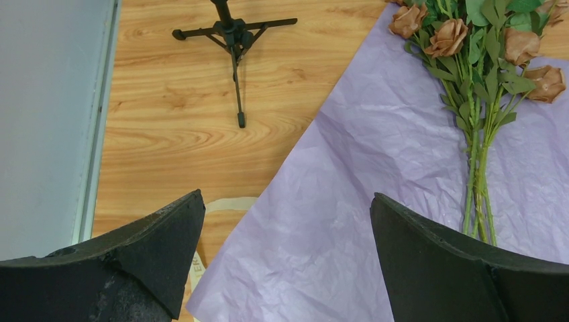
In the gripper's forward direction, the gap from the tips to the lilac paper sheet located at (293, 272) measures 23 millimetres.
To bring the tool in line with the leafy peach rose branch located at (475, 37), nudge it right.
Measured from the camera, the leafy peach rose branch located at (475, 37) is 359 millimetres away.
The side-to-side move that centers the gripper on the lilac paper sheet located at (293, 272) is 5 millimetres to the right.
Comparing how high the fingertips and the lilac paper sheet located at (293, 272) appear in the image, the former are higher.
